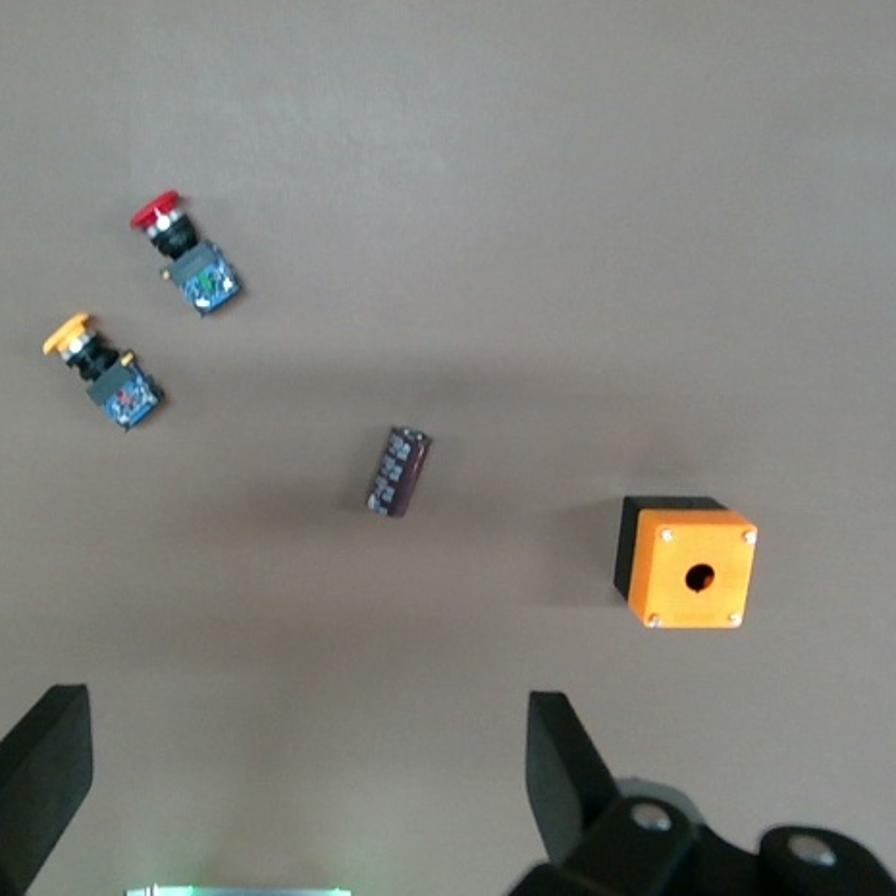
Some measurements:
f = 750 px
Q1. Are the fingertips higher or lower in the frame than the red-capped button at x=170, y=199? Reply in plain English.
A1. The fingertips are lower in the frame.

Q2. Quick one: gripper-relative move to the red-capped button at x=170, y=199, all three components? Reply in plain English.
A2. The fingertips need to go 4.4 inches to the left, 7.0 inches up and 13.5 inches forward.

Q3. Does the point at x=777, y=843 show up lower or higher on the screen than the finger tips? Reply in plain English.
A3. In the photo, the point at x=777, y=843 appears lower than the finger tips.

